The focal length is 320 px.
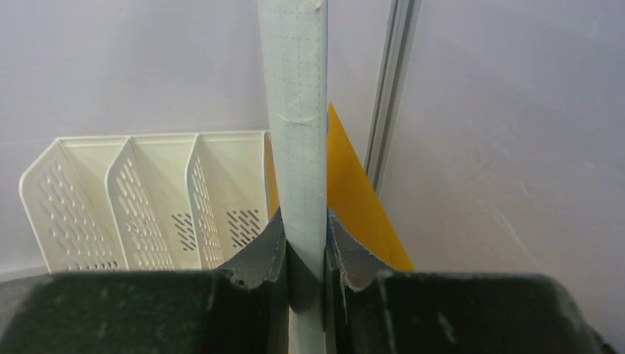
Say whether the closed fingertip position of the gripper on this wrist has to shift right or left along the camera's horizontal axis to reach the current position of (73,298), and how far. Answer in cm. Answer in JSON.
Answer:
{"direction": "left", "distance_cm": 2.3}

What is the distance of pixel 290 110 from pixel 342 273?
0.040 metres

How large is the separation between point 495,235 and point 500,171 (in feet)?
0.240

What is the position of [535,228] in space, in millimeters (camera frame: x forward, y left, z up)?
(297, -212, -48)

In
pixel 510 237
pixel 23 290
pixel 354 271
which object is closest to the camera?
pixel 354 271

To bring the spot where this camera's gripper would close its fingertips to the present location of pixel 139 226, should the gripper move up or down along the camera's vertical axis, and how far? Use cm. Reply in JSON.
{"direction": "down", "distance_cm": 4.3}

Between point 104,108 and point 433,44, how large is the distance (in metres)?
0.449

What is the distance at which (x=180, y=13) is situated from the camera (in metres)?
0.392

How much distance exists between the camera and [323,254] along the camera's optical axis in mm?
101

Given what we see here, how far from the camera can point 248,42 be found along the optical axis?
0.430m

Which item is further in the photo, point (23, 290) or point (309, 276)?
point (23, 290)

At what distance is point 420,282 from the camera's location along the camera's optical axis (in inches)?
1.33

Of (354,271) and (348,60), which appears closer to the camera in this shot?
(354,271)

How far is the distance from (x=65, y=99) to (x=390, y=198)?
0.520 m

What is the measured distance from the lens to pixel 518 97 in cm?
29.5

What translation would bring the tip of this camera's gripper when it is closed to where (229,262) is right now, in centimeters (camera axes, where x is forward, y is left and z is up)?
(-6.5, 2.0, -0.6)

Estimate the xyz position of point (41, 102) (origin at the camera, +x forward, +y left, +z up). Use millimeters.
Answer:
(414, 353, 100)

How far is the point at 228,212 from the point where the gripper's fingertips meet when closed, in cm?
34.8

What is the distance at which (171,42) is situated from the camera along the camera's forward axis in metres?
0.408

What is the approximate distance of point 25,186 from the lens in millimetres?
317

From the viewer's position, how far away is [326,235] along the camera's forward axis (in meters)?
0.101

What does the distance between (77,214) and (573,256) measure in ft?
1.736

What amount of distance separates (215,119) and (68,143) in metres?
0.186

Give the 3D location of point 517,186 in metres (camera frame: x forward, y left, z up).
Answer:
(0.310, -0.203, -0.009)

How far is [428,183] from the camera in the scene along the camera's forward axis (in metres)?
0.459

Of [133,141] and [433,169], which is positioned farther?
[433,169]

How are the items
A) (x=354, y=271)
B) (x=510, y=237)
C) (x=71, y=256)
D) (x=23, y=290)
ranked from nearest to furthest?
1. (x=354, y=271)
2. (x=510, y=237)
3. (x=71, y=256)
4. (x=23, y=290)
